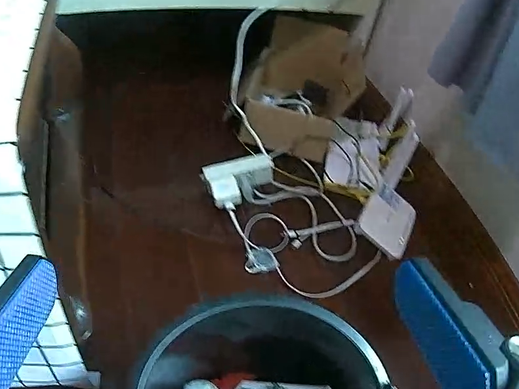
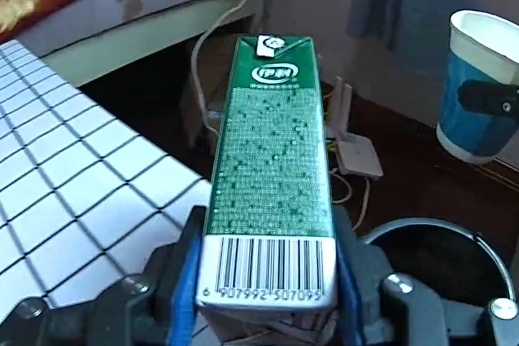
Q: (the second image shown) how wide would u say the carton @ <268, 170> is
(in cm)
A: Roughly 3.7 centimeters
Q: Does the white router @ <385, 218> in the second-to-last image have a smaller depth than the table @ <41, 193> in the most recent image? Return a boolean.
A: False
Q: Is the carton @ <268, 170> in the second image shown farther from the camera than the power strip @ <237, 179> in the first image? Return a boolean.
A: False
